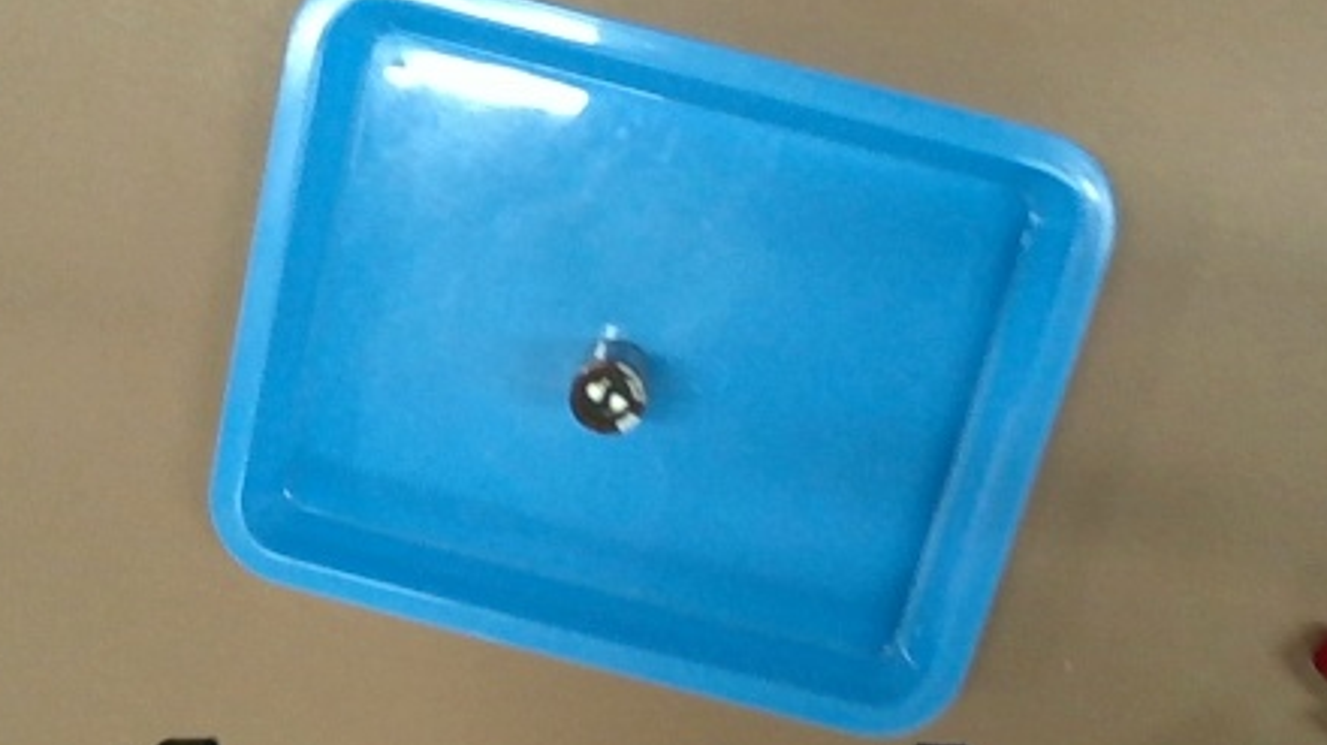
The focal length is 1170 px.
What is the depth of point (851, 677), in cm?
51.9
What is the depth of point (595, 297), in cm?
50.4
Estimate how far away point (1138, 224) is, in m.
0.489
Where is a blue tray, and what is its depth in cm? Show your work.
Position in the image: (842, 278)
Opposite edges: (251, 253), (1037, 453)
Size in the image = √((1037 - 251)² + (453 - 253)²) = 811 px
Real size ≈ 33.6 cm
Distance from the camera = focal length × real size / size in the image = 1170 × 33.6 / 811 = 48.5 cm
